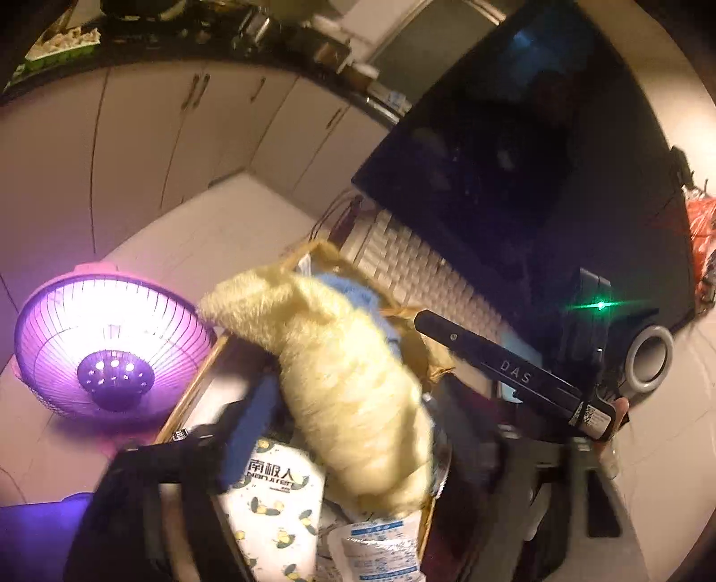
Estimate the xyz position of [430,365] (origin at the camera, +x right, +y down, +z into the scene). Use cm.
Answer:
(6.1, 5.0, 21.2)

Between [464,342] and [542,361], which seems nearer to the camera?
[464,342]

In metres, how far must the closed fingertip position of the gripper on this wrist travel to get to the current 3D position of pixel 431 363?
0.10

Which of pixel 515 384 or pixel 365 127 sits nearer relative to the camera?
pixel 515 384

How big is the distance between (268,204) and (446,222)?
1376 mm

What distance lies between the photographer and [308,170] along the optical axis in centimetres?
147.5

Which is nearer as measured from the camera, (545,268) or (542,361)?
(545,268)

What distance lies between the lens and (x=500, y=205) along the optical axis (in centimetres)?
31.9

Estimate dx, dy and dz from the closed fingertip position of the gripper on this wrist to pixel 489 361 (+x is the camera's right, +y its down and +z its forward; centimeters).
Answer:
(8.2, 0.1, 2.0)

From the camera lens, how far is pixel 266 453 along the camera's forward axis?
110mm

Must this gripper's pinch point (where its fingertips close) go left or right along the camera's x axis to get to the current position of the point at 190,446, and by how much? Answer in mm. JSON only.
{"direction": "left", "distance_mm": 49}

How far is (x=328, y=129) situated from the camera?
1303mm

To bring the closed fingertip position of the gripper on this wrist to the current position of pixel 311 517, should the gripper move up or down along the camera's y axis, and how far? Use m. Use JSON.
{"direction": "down", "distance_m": 0.068}

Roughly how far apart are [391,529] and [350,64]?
192.7 centimetres

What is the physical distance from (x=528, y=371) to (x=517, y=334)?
14.78 inches

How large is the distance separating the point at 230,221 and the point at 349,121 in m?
0.82

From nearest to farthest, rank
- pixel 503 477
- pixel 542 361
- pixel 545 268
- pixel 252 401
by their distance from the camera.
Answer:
pixel 503 477 < pixel 252 401 < pixel 545 268 < pixel 542 361

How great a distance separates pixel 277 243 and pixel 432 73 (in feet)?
5.13

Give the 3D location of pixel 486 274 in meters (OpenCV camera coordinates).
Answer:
(0.209, -0.044, 0.399)

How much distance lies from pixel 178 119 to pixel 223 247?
25.08 inches

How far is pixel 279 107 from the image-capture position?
124.0cm

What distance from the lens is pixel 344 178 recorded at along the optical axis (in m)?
1.47

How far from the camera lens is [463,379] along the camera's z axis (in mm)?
350

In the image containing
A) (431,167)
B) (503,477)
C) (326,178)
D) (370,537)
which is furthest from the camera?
(326,178)

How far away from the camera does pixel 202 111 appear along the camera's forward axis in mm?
735

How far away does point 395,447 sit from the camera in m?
0.11

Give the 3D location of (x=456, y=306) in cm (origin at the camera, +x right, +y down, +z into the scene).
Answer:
(14.6, 0.6, 37.8)
